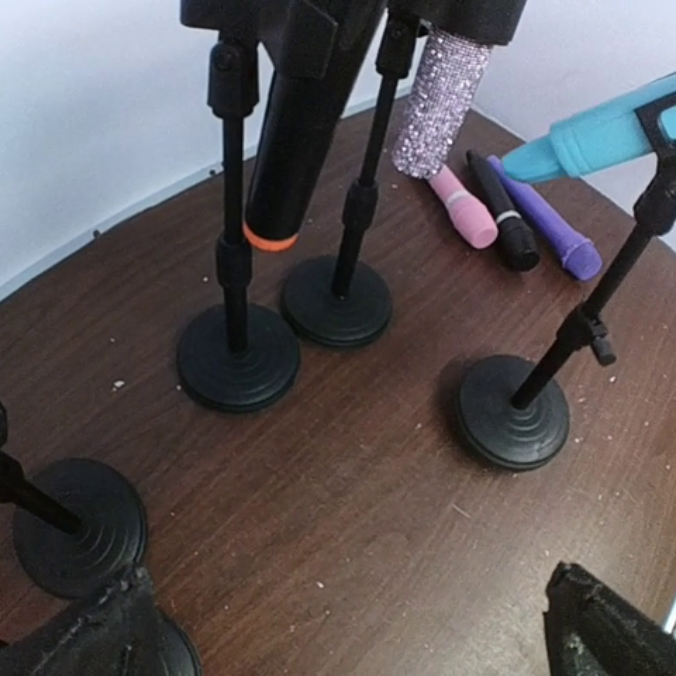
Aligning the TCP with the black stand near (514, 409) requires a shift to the right.
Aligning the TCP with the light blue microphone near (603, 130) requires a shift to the right.
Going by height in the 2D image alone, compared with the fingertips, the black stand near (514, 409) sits higher.
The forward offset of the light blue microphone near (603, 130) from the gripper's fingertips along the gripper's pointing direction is 16 cm.
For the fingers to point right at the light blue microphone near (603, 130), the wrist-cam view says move up.
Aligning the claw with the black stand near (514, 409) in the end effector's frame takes 14 cm to the right and 13 cm down.
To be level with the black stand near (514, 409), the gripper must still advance 29 cm.
